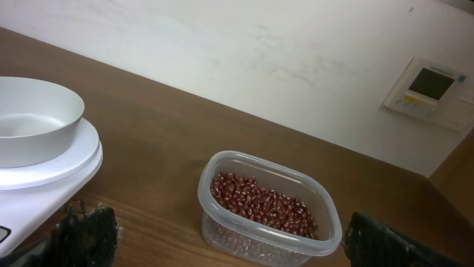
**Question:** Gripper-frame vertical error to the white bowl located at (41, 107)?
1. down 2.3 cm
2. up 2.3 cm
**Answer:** 1

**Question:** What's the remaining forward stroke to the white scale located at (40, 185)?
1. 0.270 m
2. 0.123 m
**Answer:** 2

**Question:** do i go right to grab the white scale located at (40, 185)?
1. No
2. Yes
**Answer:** 1

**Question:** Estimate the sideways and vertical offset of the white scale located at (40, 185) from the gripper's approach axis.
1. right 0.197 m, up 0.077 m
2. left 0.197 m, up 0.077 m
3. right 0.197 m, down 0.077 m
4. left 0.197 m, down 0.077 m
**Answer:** 4

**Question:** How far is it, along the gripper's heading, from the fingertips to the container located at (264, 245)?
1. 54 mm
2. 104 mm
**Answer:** 2

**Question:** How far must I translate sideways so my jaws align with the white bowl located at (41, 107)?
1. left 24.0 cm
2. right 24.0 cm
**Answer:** 1

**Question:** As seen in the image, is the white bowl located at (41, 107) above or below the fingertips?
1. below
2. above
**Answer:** 2

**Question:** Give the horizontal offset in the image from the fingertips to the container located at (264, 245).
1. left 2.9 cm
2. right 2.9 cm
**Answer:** 2

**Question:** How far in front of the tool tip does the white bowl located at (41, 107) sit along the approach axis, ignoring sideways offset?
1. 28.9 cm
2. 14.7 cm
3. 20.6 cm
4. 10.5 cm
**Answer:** 3

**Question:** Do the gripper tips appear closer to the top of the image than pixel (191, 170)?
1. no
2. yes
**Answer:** 1

